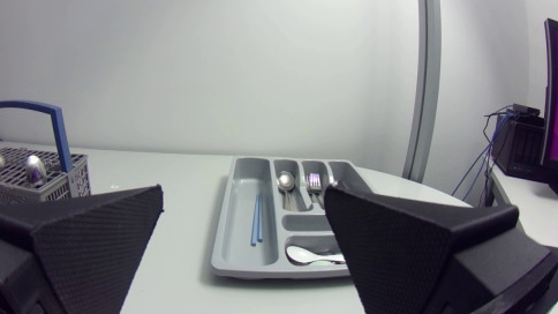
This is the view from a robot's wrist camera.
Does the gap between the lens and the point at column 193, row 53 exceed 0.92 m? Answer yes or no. no
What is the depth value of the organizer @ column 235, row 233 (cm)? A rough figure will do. It's about 41 cm away.
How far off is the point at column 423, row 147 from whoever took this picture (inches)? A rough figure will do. 26 in, roughly.
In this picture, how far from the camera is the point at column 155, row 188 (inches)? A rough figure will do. About 4 in from the camera.
